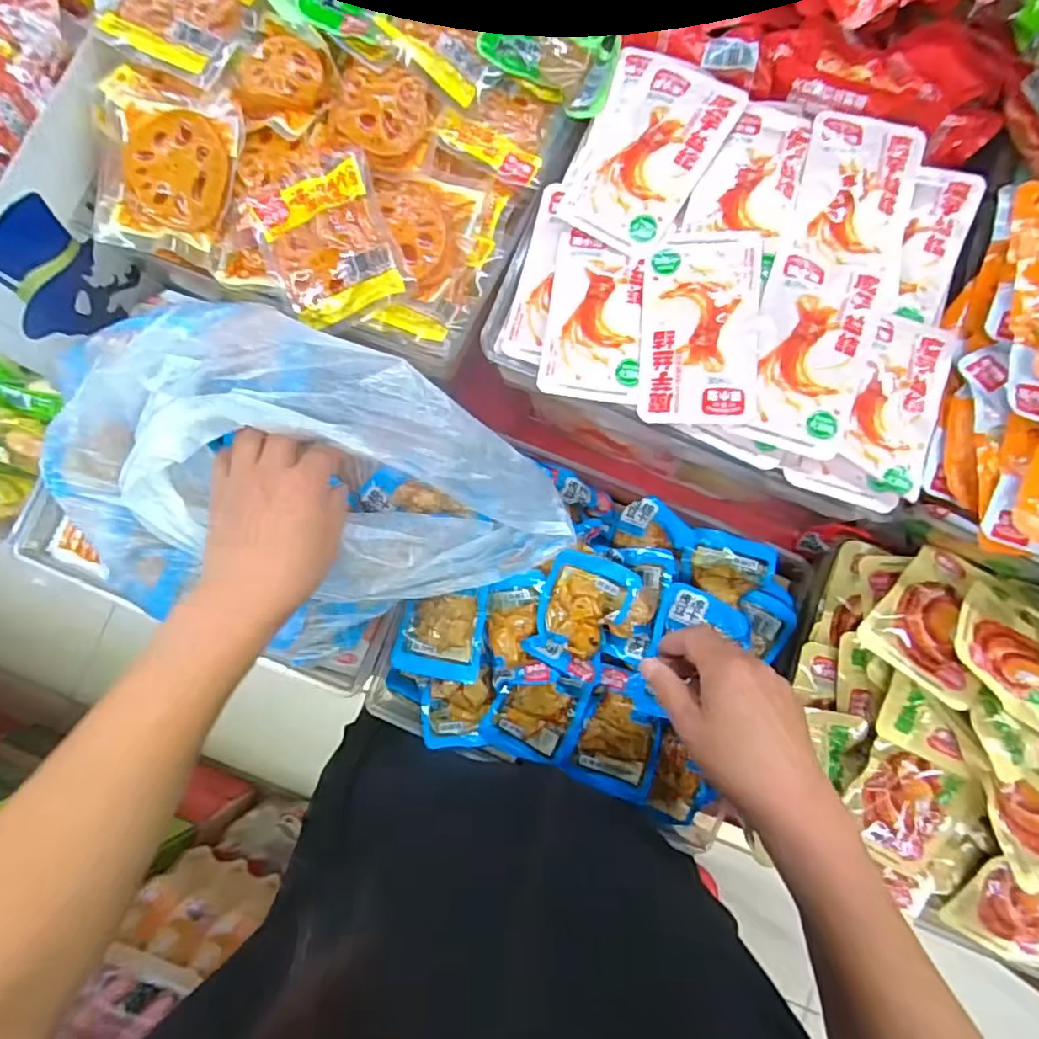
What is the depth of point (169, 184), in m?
0.400
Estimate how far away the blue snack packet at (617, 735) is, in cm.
48.0
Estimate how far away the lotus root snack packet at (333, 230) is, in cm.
40.4
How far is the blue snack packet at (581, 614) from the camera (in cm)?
47.1
